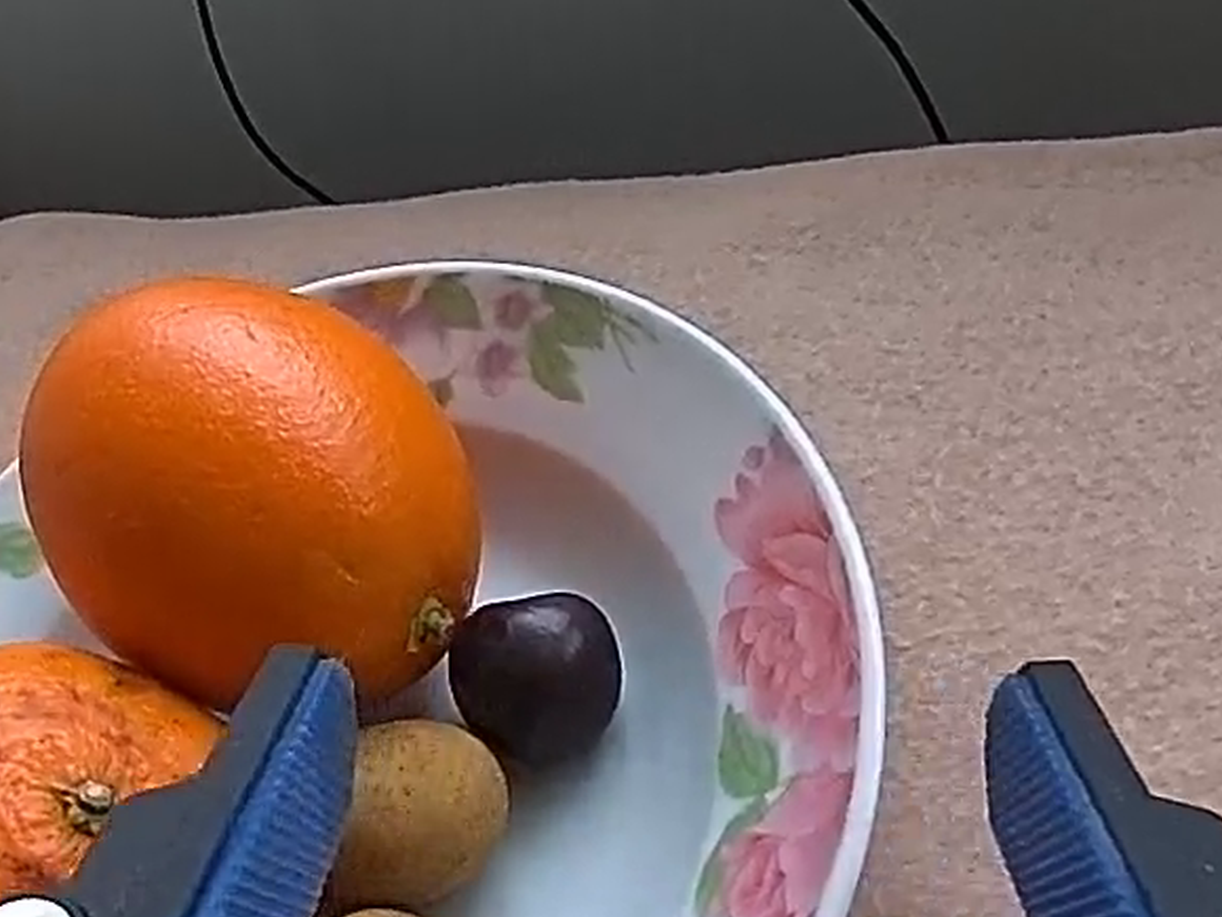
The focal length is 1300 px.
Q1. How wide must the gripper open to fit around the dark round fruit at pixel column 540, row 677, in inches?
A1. Something like 1.0 inches.

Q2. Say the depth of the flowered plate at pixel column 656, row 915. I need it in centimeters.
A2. That's 15.5 centimeters.

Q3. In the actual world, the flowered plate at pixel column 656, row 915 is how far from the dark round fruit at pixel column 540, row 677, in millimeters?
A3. About 39 millimeters apart.

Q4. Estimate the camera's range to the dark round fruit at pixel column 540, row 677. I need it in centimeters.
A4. 17.8 centimeters from the camera.

